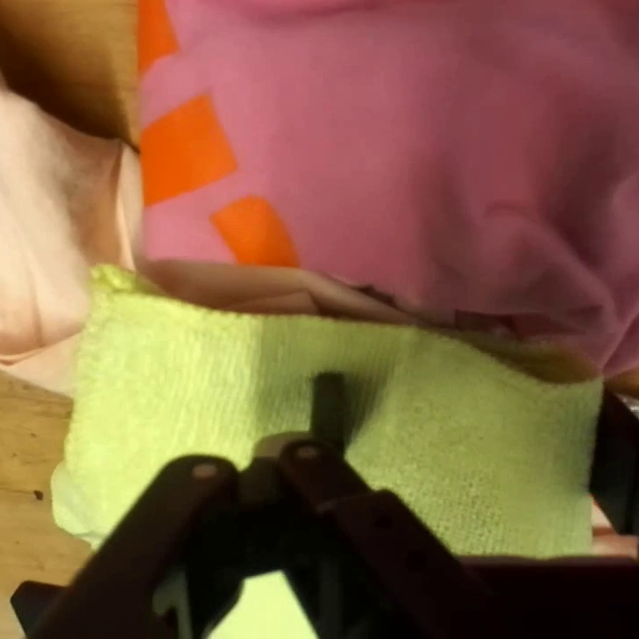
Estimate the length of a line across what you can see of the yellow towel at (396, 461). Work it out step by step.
True size ≈ 13.1 cm
Endpoints: (76, 401), (588, 498)
Apparent size = √((588 - 76)² + (498 - 401)²) = 521 px
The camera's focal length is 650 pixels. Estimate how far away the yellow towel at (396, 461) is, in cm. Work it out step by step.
Distance = focal length × true size / apparent size = 650 × 13.1 / 521 = 16.3 cm
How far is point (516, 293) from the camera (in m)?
0.14
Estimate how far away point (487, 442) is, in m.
0.15
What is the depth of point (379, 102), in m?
0.12
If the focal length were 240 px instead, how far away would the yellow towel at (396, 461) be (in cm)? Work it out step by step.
Distance = focal length × true size / apparent size = 240 × 13.1 / 521 = 6.0 cm
